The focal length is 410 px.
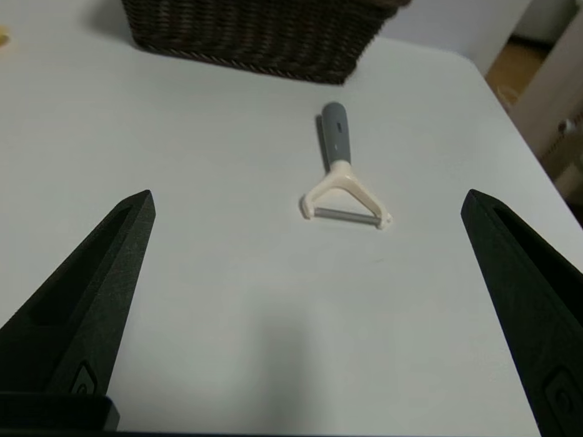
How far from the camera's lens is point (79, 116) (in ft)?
1.066

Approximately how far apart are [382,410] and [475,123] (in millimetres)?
369

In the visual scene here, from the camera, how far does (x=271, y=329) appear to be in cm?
23.8

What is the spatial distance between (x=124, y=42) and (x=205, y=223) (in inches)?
10.36

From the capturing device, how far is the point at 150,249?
254 millimetres

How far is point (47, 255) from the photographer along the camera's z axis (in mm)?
234

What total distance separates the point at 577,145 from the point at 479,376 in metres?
1.139

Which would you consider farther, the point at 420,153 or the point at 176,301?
the point at 420,153

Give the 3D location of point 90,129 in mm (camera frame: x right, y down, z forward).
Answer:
(-161, -71, 318)

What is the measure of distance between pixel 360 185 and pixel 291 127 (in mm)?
100

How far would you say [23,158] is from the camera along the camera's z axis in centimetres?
27.9

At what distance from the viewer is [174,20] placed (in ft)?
1.311

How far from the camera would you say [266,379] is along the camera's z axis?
217 mm

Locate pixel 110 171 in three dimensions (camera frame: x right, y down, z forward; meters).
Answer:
(-0.133, -0.034, 0.291)

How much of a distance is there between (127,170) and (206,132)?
0.270 feet

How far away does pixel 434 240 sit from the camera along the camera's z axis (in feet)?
1.063

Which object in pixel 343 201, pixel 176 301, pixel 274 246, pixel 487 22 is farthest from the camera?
pixel 487 22

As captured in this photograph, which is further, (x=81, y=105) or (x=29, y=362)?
(x=81, y=105)

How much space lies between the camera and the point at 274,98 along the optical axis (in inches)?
16.18

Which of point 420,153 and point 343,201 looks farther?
point 420,153

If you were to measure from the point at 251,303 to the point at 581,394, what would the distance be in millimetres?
188

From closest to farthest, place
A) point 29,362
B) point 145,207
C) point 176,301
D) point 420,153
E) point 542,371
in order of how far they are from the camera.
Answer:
point 29,362 → point 542,371 → point 145,207 → point 176,301 → point 420,153

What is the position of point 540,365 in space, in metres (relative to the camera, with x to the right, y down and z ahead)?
(0.053, 0.032, 0.089)
